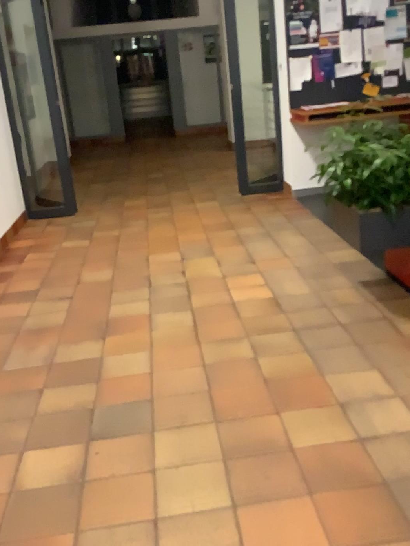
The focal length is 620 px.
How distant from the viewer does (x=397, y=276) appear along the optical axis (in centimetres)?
363

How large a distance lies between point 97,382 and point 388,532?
1.50m

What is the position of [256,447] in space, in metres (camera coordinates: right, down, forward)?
(0.19, 0.64, 2.32)

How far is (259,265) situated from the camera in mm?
4282

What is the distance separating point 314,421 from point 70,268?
268 cm

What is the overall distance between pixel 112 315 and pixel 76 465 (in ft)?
4.67

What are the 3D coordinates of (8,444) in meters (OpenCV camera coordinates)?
(-0.78, 0.68, 2.50)

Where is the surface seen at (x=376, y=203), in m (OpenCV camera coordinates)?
(0.92, -0.37, 3.25)

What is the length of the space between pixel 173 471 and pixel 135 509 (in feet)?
0.72

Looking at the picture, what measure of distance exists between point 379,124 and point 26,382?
2.44 meters

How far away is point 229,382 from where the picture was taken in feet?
9.14

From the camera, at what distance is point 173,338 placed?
3.28m

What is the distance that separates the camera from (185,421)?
2535mm

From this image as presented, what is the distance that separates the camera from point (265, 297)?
3703mm

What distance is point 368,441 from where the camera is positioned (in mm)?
2273

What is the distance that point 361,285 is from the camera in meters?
3.76

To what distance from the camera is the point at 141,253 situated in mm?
4766
